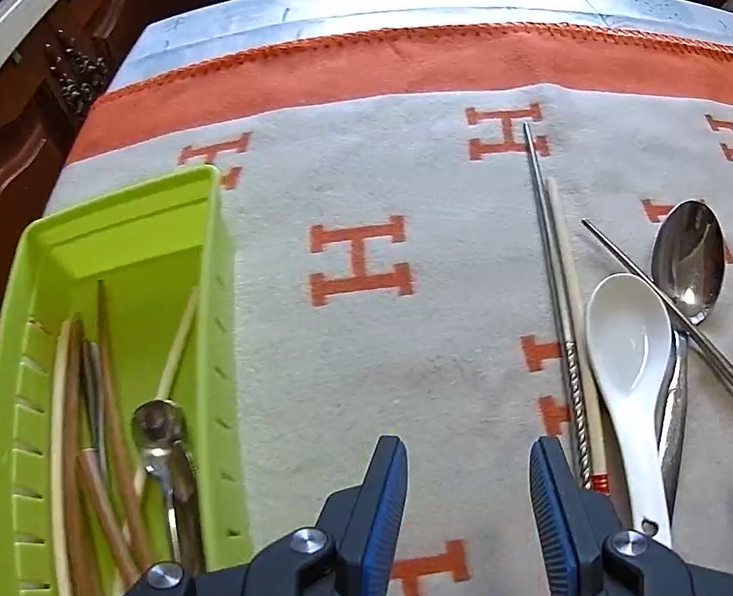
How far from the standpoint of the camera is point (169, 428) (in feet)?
0.574

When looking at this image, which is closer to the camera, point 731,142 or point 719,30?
point 731,142

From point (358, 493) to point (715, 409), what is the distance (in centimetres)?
16.9

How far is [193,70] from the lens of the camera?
0.321 m

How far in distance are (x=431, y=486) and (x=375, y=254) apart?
0.350 feet

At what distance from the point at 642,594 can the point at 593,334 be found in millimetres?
141

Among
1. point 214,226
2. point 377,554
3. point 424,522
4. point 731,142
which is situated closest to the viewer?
point 377,554

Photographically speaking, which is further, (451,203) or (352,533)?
(451,203)

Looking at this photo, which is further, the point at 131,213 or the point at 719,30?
the point at 719,30

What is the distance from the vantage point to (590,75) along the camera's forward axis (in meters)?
0.279

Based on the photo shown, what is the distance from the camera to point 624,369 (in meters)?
0.175

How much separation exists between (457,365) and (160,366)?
13.3cm

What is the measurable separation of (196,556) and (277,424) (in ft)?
0.209

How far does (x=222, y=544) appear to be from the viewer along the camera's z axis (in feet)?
0.437

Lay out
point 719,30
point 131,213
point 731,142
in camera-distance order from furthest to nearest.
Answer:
1. point 719,30
2. point 731,142
3. point 131,213

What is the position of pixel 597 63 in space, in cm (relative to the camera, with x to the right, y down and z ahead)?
(15.6, -17.2, 28.7)

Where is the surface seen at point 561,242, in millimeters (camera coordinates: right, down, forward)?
(90, -27, 211)

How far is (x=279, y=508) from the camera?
17.3 centimetres

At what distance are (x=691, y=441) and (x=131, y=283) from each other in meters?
0.275

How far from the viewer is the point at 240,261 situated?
230 mm

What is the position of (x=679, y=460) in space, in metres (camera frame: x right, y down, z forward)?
(0.125, 0.066, 0.157)

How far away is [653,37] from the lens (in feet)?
1.022

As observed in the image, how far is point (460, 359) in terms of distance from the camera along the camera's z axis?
0.193m
